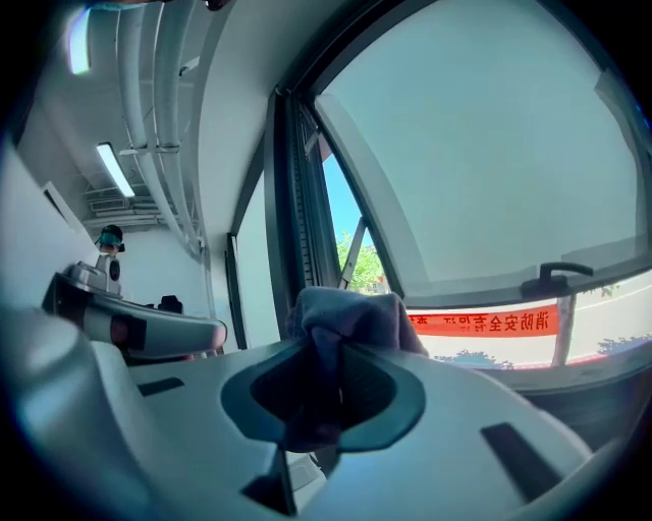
The scene depth at the spot at pixel (386, 215) is 405 mm.
The distance between the camera and the spot at pixel (417, 198) comes out to 335 mm.
Of the spot at pixel (341, 335) and the spot at pixel (242, 278), the one with the larger depth is the spot at pixel (242, 278).
The spot at pixel (337, 138) appears at a camera distance of 394 mm.
Along the camera's viewing axis, the spot at pixel (253, 311) is 1264 mm out.
The z-distance from the camera to the spot at pixel (337, 207) is 416 mm.
